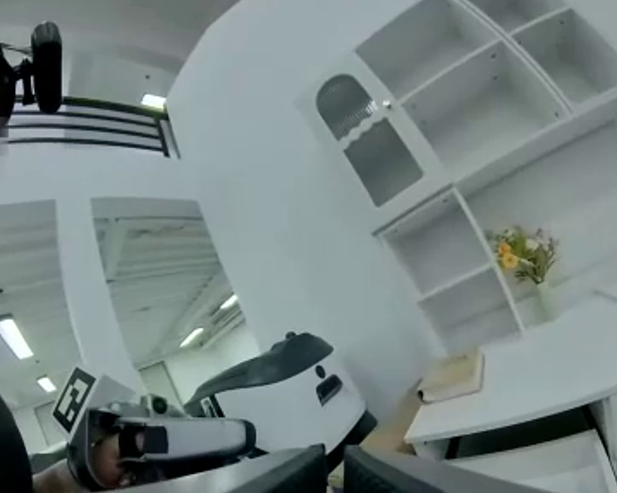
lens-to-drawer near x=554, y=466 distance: 0.25 m.
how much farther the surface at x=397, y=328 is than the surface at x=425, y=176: 0.30 m.
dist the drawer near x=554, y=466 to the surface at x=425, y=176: 0.82 m.
